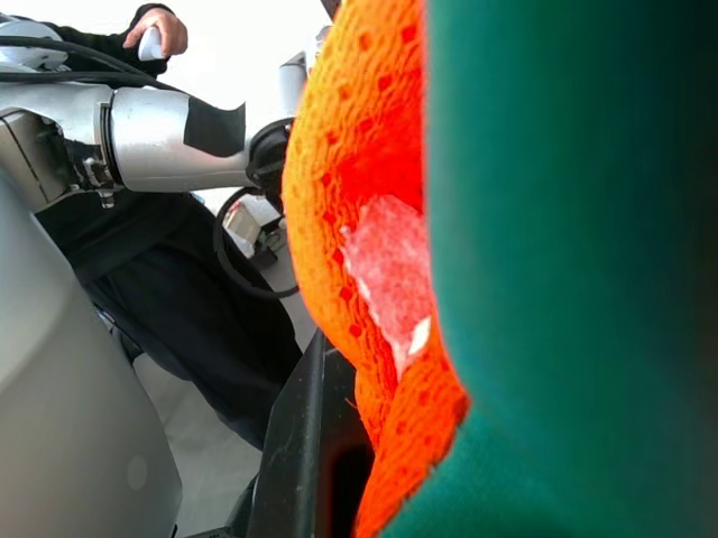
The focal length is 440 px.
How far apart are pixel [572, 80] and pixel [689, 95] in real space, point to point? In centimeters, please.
1.1 cm.
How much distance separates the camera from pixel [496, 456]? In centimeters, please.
4.8 cm.
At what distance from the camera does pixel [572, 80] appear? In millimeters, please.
41 mm.
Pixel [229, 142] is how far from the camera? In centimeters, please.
29.5 cm.
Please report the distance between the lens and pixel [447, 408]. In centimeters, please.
4.9 cm.
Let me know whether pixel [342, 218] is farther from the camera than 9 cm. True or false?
False.
